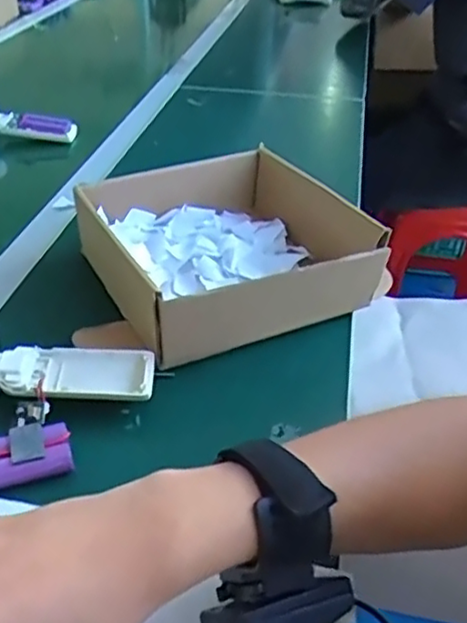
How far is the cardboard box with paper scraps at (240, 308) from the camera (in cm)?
58.9
